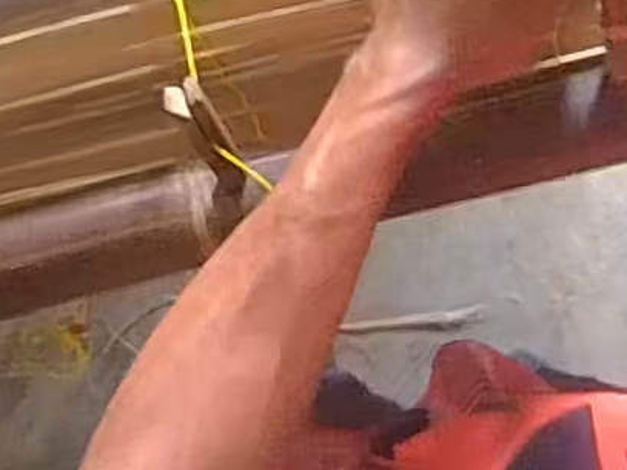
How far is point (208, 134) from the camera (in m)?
0.380
